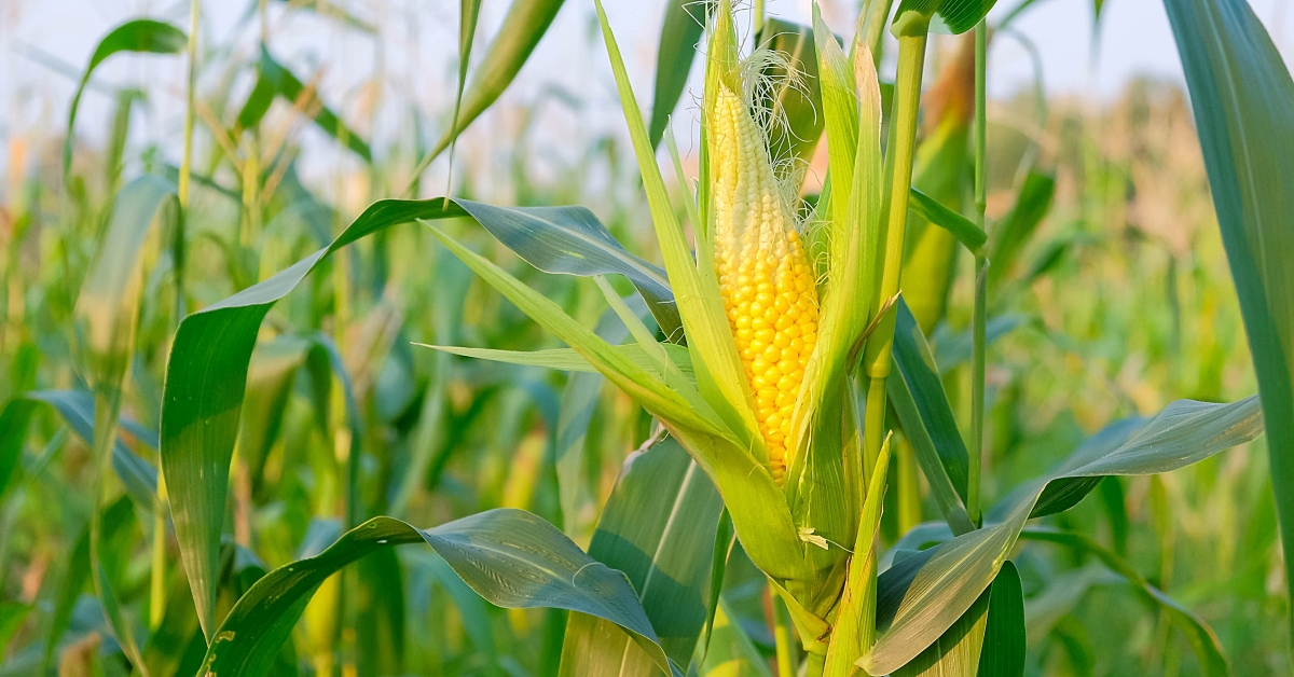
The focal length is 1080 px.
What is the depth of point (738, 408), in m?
0.434
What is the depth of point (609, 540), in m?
0.590
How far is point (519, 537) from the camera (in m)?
0.540
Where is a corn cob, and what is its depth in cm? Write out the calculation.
Pixel: (761, 275)
Opposite edges: (723, 84), (781, 481)
Size in the image = sqrt((781 - 723)^2 + (481 - 84)^2) = 401 px
Real size: about 16.5 cm
Distance = focal length * real size / size in the image = 1080 * 16.5 / 401 = 44.4 cm
